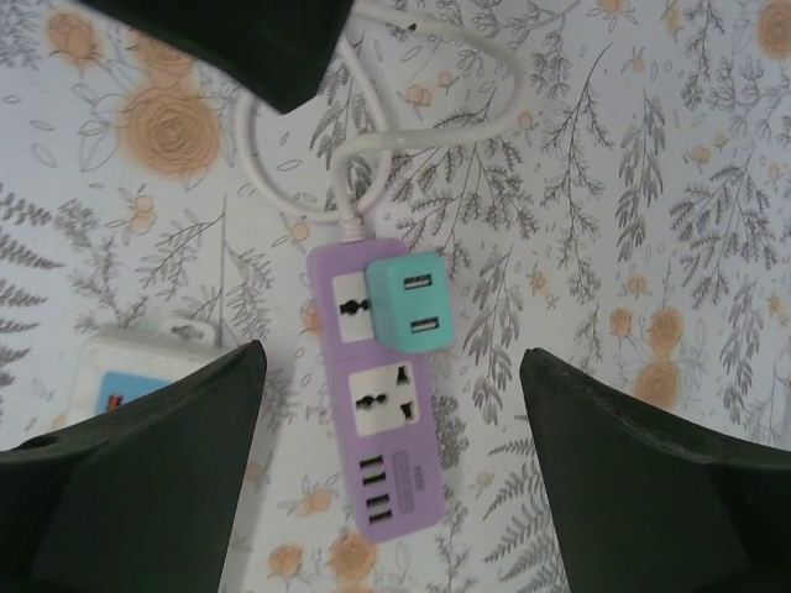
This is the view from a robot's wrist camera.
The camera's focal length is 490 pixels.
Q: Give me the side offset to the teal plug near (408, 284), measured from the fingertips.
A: 6 mm to the right
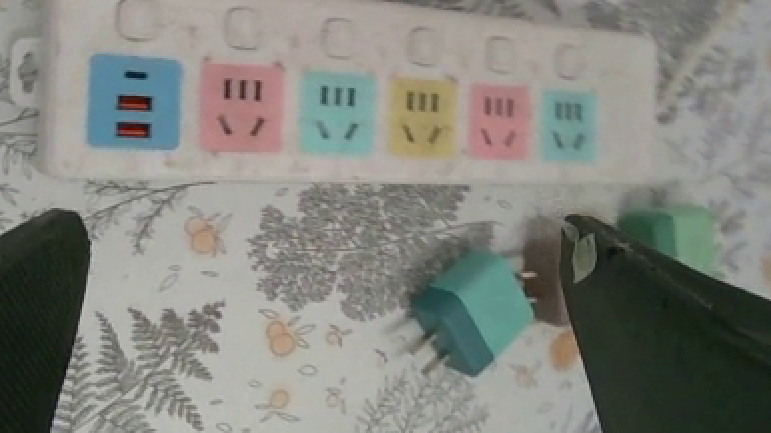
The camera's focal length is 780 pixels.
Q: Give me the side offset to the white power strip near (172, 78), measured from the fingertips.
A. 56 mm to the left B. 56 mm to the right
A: A
